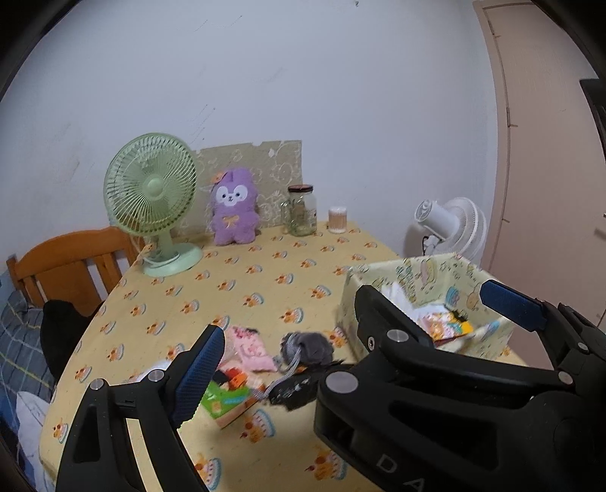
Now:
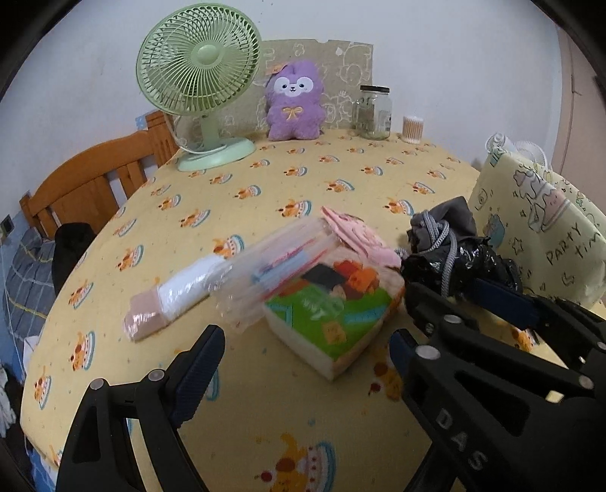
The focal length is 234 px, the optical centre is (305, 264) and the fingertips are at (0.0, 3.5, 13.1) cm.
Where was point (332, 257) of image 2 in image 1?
[227, 365]
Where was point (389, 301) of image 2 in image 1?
[249, 393]
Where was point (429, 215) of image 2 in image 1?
[290, 340]
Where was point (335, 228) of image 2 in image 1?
[234, 344]
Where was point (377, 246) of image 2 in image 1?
[255, 356]
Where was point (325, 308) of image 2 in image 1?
[216, 394]
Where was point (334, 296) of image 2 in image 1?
[222, 388]
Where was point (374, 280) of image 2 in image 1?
[244, 380]
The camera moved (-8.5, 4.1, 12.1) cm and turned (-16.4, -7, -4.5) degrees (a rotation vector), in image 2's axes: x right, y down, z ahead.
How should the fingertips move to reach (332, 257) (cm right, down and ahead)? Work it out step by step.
In image 1: (227, 365)
Lens distortion: too large to triangulate
Depth by eye ≈ 15.2 cm
Right of the camera = (x − centre x) × depth / focal length = (332 − 305) × 15.2 / 234 = 1.8 cm
Down from the camera = (y − centre y) × depth / focal length = (257 − 264) × 15.2 / 234 = -0.5 cm
Offset = (right, down, depth) − fingertips = (1.8, -0.5, 15.2) − (0.0, 3.5, 13.1) = (1.8, -4.0, 2.1) cm
Between the fingers? no
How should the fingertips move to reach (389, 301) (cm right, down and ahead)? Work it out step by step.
In image 1: (249, 393)
Lens distortion: too large to triangulate
Depth by eye ≈ 12.4 cm
Right of the camera ≈ 4.7 cm
Down from the camera ≈ 2.1 cm
Offset = (right, down, depth) − fingertips = (4.7, 2.1, 12.4) − (0.0, 3.5, 13.1) = (4.7, -1.4, -0.7) cm
Between the fingers? maybe
